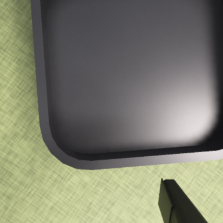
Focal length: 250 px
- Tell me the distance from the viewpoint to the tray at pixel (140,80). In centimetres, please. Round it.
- About 22 cm
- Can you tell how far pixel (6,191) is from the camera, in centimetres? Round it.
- About 21 cm
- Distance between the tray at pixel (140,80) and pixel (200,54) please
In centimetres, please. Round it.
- About 6 cm
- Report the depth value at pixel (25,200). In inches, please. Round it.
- About 9 in
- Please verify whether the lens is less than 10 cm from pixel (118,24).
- Nope
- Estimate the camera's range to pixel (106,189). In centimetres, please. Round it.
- About 22 cm
